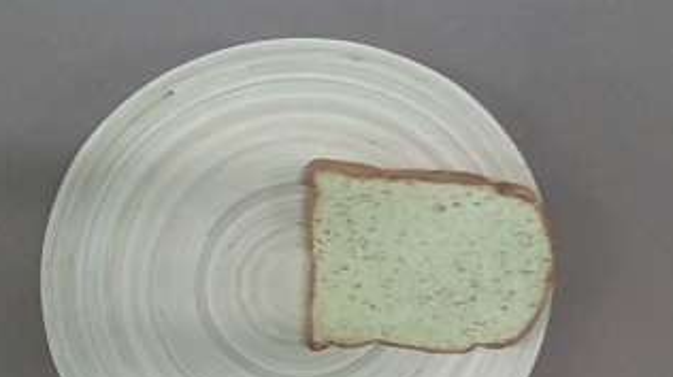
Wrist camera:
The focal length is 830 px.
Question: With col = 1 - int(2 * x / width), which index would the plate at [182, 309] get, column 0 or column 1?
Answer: Column 1.

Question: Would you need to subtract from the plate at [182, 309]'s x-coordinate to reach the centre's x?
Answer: No.

